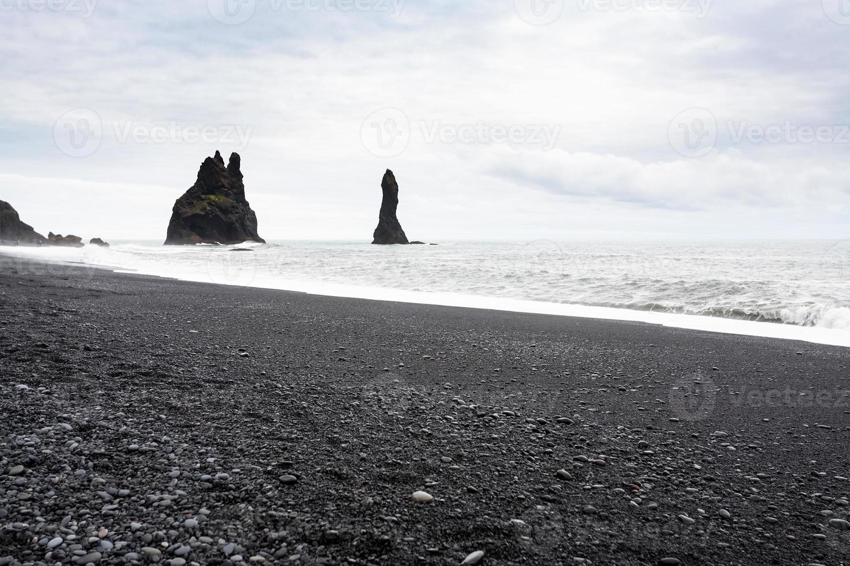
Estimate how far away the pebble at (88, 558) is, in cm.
217.6
